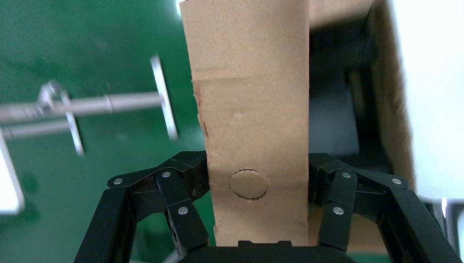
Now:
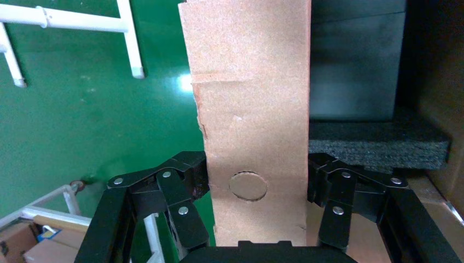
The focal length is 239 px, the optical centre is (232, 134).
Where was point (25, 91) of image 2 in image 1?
[82, 160]
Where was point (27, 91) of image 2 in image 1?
[84, 160]
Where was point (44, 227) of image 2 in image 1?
out of view
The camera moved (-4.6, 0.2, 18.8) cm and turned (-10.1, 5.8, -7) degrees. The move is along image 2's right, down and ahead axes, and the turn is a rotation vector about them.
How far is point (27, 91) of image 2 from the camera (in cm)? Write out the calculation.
Match in image 1: (84, 160)
Lens distortion: small
Without the rotation = (84, 160) rotated by (10.1, -5.8, 7) degrees = (48, 97)
Shift in x = 48 − 27 = 21 px
Pixels from centre = 48 − 232 = -184 px
Depth = (focal length × move right − pixels from centre × move ahead) / shift = (239 × (-4.6) − (-184) × 18.8) / 21 = (-1099.4 − (-3459.2)) / 21 = 2359.8 / 21 = 112.4 cm
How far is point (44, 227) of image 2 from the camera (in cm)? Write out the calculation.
Match in image 1: out of view, so can't triangulate
Estimated depth ≈ 103.7 cm
